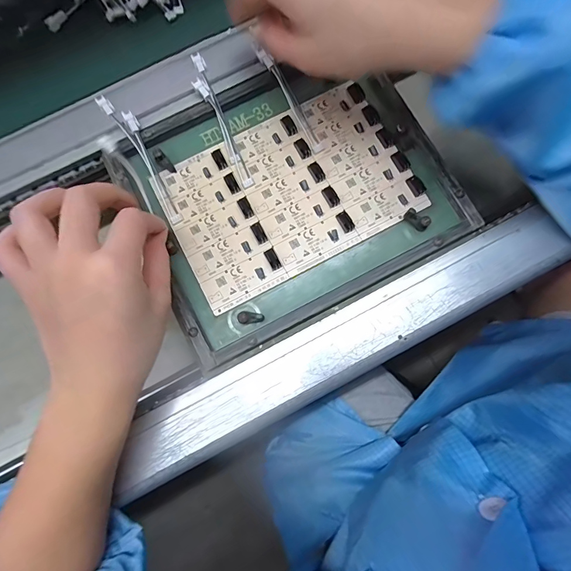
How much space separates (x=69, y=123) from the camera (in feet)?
1.01

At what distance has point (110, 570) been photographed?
8.94 inches

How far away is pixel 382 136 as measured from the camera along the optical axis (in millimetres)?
309

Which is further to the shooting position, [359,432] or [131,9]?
[359,432]

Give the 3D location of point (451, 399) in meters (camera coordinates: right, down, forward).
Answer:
(0.221, 0.153, 0.489)

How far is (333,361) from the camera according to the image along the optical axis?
26.8 cm

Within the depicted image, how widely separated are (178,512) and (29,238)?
87.9 cm

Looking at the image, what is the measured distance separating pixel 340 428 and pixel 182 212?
12.57 inches

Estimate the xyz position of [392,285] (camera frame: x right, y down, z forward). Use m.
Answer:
(0.083, 0.000, 0.284)

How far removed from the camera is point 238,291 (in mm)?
289

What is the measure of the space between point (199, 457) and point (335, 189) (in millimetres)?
228

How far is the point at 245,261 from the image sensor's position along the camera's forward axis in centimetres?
29.3

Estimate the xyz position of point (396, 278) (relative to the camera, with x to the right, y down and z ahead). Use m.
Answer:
(0.088, -0.006, 0.291)

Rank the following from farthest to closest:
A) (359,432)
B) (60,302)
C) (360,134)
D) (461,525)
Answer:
(359,432) > (360,134) > (461,525) > (60,302)

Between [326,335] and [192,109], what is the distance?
8.59 inches

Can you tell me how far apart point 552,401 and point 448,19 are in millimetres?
257

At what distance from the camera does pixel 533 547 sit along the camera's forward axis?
205 mm

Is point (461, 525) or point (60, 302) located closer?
point (60, 302)

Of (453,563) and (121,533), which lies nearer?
(453,563)

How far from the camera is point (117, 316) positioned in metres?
0.21

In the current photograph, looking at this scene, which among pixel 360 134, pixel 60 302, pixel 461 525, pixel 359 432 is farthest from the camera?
pixel 359 432

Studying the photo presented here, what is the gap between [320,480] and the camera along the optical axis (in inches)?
17.49

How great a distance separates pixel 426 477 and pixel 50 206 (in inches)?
12.58
